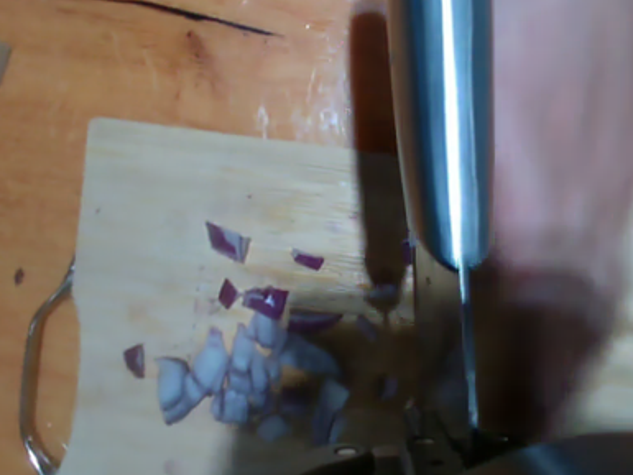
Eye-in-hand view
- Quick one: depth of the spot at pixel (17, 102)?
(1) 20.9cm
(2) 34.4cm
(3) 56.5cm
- (2)
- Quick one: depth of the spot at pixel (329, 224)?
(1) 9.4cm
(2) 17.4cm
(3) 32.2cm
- (3)
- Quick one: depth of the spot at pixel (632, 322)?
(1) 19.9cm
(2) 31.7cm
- (2)
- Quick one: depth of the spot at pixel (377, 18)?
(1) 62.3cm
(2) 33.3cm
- (2)
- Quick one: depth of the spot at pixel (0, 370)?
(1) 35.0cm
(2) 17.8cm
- (1)
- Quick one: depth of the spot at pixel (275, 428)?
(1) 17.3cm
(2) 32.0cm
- (2)
